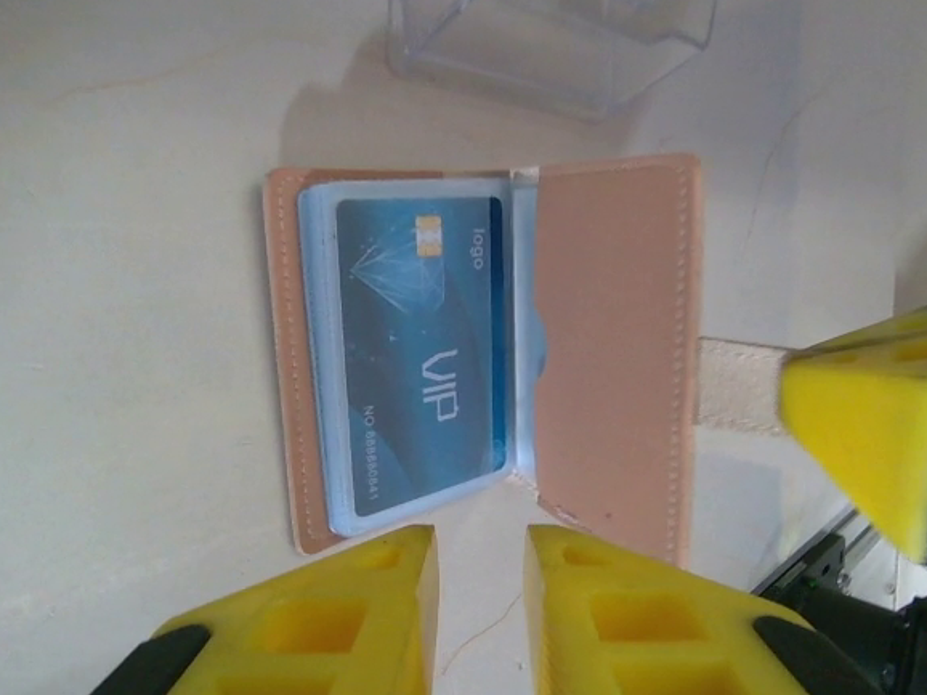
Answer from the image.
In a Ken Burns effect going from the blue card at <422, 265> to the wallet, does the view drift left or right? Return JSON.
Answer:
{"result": "right"}
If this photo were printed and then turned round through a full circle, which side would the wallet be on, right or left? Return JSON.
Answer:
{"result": "right"}
